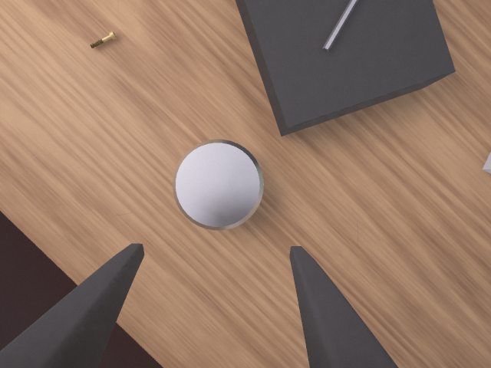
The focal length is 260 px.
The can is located 13.0 cm from the end effector's fingertips.
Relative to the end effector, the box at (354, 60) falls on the right.
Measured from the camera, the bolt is 26.7 cm away.
